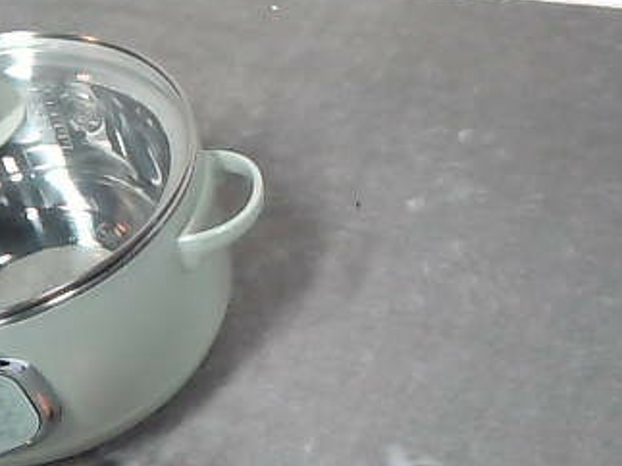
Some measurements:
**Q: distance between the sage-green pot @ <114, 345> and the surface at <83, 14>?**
0.479 meters.

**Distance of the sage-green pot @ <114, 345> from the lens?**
0.425 meters.

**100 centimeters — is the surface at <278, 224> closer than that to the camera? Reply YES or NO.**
YES.

